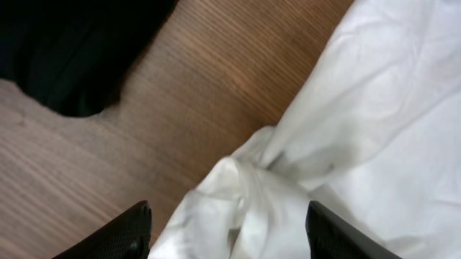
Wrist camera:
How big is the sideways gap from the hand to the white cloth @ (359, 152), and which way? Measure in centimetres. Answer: Best guess: 9.5 cm right.
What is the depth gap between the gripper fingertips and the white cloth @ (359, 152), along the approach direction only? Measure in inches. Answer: 3.0 in in the pointing direction.
